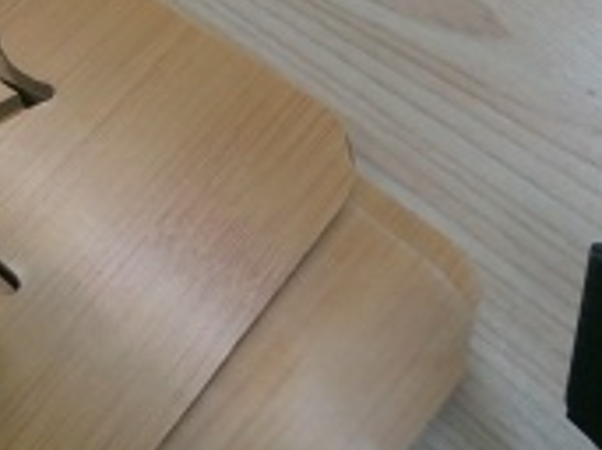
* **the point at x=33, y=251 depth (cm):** 10
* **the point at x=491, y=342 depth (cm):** 12
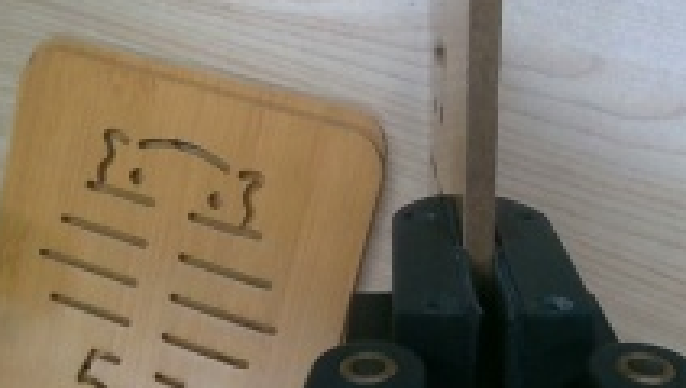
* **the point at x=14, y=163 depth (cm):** 27
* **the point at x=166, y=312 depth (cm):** 26
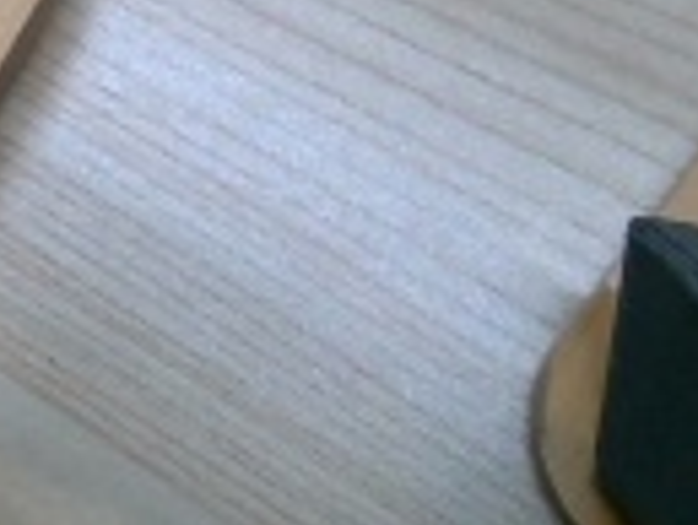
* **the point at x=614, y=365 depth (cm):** 10
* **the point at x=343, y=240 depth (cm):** 12
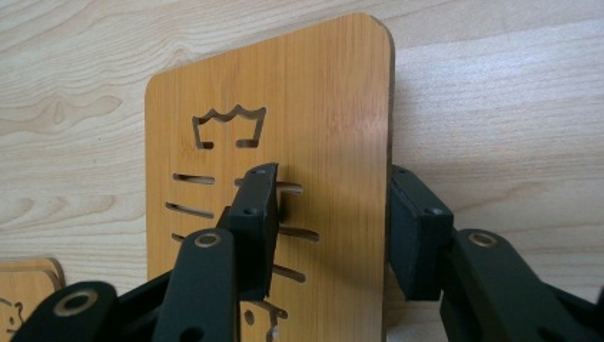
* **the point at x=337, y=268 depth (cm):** 9
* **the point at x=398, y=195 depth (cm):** 8
